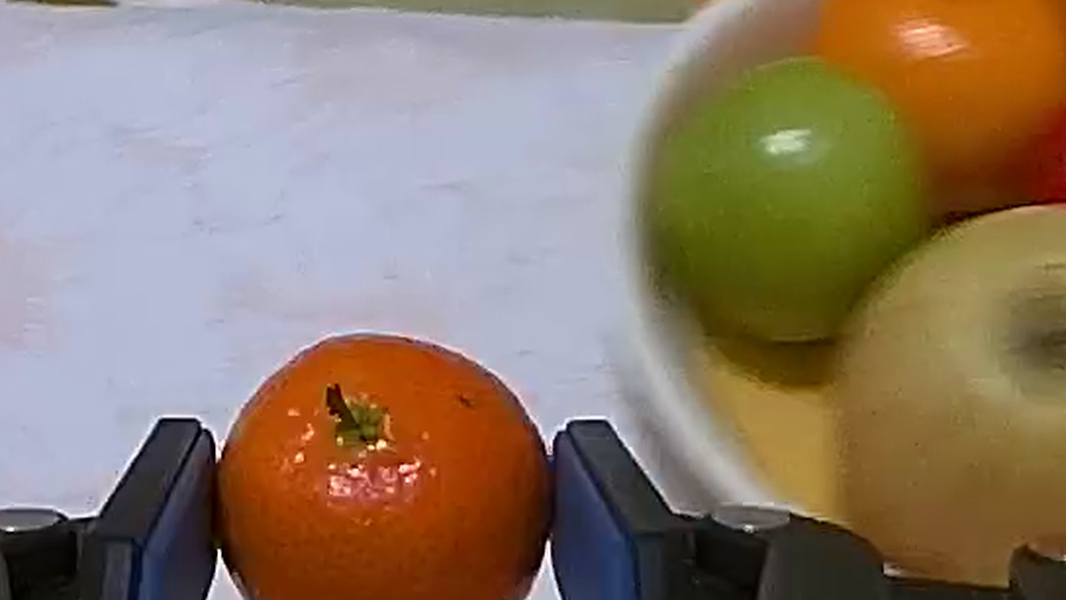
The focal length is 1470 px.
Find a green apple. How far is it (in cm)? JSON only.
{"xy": [780, 199], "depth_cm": 26.4}
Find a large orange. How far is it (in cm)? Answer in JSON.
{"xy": [377, 473], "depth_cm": 12.9}
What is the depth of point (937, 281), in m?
0.228
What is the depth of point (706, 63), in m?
0.318
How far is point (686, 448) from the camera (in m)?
0.239
